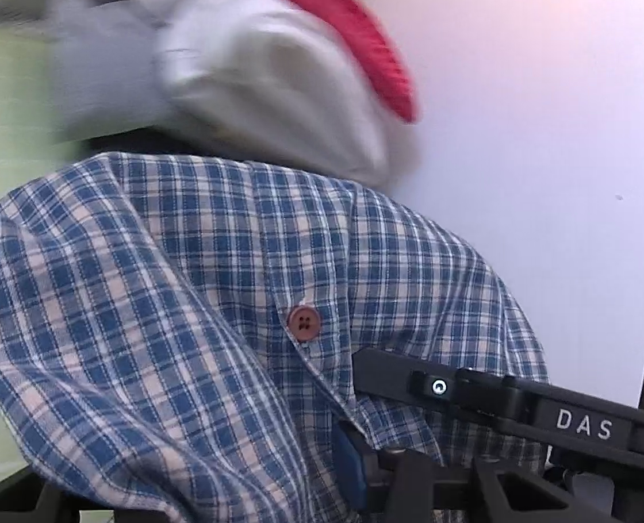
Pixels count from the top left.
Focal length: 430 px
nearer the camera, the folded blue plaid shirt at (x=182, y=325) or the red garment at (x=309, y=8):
folded blue plaid shirt
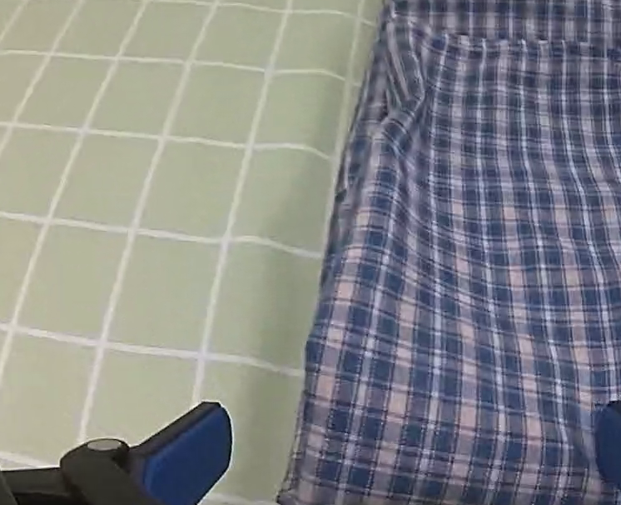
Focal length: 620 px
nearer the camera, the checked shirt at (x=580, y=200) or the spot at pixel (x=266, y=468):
spot at pixel (x=266, y=468)
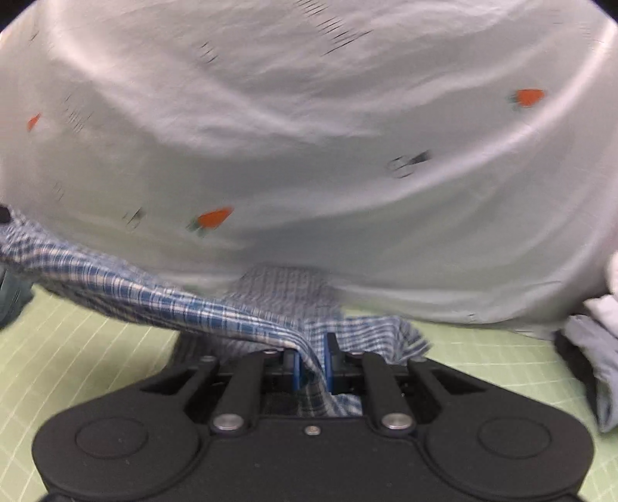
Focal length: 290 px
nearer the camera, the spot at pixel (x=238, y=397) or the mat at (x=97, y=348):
spot at pixel (x=238, y=397)
